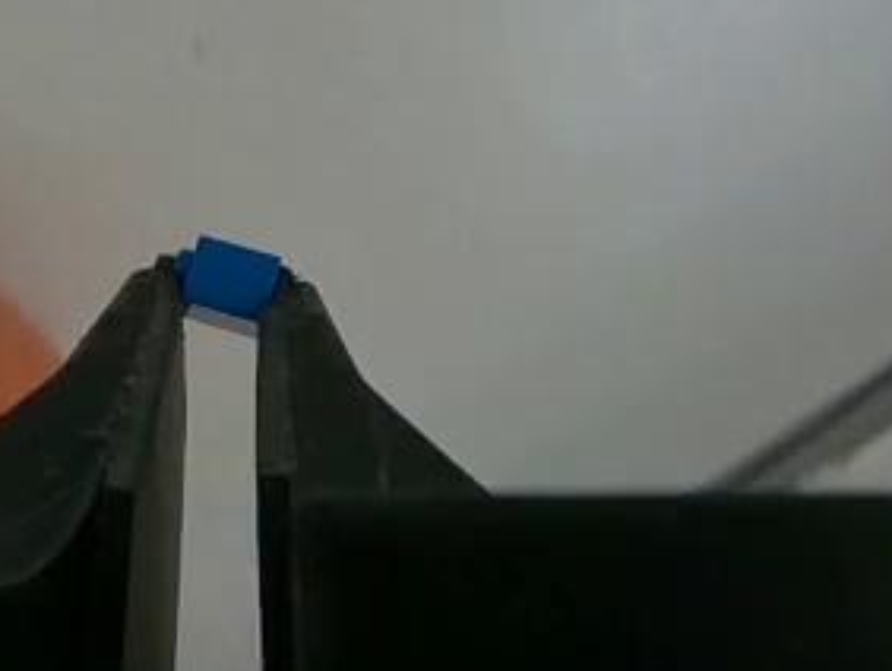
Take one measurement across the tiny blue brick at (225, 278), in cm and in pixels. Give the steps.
True size: about 1.2 cm
Endpoints: (175, 263), (272, 292)
Size in pixels = sqrt((272 - 175)^2 + (292 - 263)^2) = 101 px
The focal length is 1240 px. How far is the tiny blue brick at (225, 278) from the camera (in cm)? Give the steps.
Depth = focal length * true size / size in pixels = 1240 * 1.2 / 101 = 14.7 cm
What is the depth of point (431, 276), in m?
0.357
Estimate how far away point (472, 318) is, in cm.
36.3
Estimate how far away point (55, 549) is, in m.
0.070
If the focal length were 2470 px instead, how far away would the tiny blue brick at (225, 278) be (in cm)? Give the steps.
Depth = focal length * true size / size in pixels = 2470 * 1.2 / 101 = 29.3 cm
